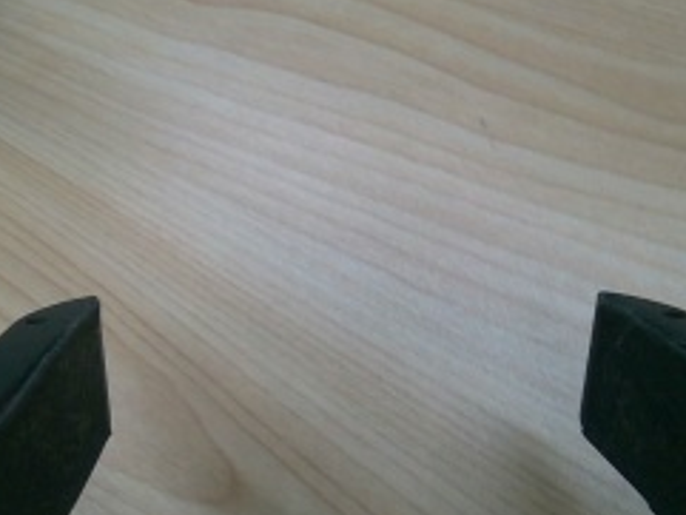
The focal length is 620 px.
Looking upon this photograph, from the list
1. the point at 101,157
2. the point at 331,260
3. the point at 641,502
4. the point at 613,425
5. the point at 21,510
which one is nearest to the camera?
the point at 21,510

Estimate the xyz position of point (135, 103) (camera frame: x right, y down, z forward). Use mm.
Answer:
(-57, -42, 168)

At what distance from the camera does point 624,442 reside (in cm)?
8.8

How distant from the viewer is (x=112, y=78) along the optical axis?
17.4 cm

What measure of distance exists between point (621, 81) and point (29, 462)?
15.4 centimetres

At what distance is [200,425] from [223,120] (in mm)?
81

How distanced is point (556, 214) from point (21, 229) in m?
0.128

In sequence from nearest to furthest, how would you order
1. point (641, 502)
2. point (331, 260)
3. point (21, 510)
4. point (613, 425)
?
point (21, 510) < point (613, 425) < point (641, 502) < point (331, 260)

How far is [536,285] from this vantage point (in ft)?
0.437

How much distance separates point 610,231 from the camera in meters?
0.139

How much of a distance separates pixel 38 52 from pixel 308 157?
3.75 inches

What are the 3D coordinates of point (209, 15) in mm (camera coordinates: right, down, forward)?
(-40, -72, 184)

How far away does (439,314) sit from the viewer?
0.131m

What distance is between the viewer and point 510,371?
0.407 ft

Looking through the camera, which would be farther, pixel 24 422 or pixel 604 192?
pixel 604 192

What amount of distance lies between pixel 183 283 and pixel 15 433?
0.077 meters

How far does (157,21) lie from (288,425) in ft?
0.427

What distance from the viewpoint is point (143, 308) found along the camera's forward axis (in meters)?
0.136

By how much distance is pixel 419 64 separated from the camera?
6.59 inches

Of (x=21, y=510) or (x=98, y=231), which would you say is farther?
(x=98, y=231)

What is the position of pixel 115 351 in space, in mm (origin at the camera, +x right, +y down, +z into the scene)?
(-50, 21, 131)

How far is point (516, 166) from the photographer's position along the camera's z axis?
0.149m

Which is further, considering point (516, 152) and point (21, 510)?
point (516, 152)
